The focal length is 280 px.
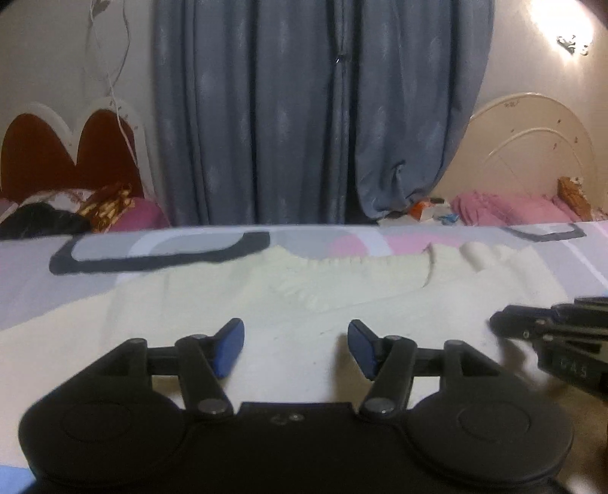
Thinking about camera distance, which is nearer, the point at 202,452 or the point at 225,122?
the point at 202,452

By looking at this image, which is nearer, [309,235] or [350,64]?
[309,235]

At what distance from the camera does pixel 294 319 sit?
0.180m

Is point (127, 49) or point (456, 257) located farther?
point (127, 49)

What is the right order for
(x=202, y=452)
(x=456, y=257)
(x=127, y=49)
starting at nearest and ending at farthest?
1. (x=202, y=452)
2. (x=456, y=257)
3. (x=127, y=49)

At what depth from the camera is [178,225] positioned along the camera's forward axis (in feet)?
3.596

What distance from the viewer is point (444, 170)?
97.8cm

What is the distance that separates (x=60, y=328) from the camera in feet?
0.499

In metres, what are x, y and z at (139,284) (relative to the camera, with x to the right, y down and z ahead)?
(-0.127, 0.021, 0.201)

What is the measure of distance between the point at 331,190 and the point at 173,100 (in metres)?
0.701

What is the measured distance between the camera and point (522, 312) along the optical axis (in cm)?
14.3

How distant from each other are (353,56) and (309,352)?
1041mm

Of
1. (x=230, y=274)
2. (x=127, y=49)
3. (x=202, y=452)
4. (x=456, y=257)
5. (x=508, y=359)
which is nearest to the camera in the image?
(x=202, y=452)

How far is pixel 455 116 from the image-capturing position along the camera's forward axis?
34.48 inches

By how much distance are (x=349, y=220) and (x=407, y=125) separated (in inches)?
17.88

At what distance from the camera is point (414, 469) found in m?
0.040

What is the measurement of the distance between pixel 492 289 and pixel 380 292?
10.6 centimetres

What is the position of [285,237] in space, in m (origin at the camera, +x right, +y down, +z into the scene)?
(-0.012, -0.019, 0.265)

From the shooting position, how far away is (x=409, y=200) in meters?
1.027

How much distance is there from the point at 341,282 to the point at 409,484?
0.175m

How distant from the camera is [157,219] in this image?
101.3 cm

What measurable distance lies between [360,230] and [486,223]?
103.7cm

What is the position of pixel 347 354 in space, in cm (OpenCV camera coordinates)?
(2.9, 5.6, 15.7)
